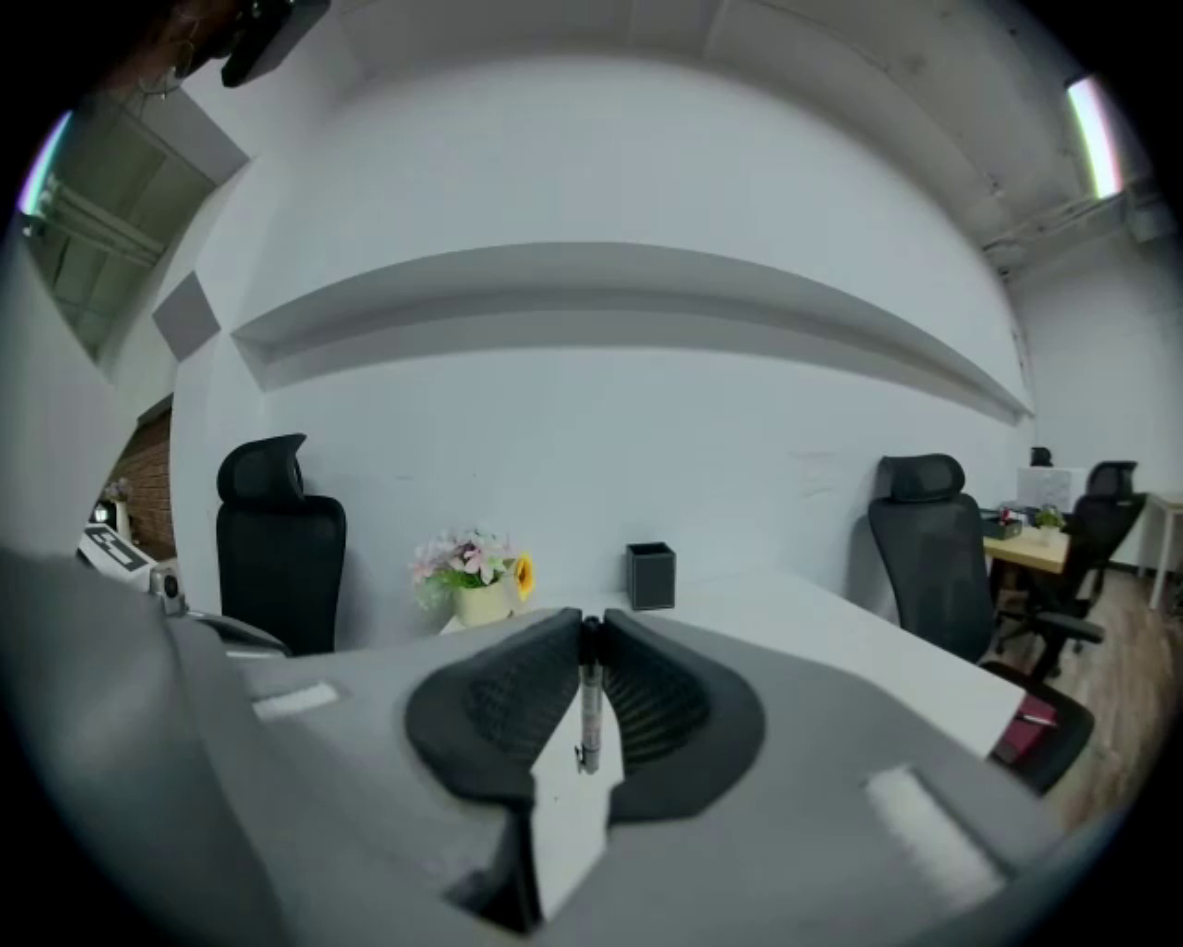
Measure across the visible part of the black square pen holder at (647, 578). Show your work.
Real span ≈ 9.9 cm
Edge pixels: (625, 577), (675, 577)
Span in the image = 675 − 625 = 50 px
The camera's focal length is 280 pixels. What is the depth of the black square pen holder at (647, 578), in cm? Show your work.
Depth = focal length × real span / span in the image = 280 × 9.9 / 50 = 55.4 cm
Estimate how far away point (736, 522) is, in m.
0.642
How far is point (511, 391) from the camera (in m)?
0.598
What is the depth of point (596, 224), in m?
0.445
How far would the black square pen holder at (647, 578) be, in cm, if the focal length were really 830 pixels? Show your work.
Depth = focal length × real span / span in the image = 830 × 9.9 / 50 = 164.3 cm
